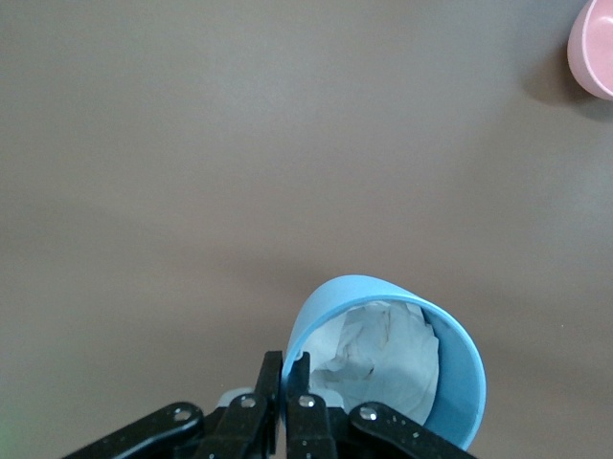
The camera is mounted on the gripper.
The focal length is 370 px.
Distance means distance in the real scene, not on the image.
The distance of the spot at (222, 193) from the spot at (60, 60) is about 22.8cm.
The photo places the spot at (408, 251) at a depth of 46.1cm.
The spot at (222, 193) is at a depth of 44.2cm.
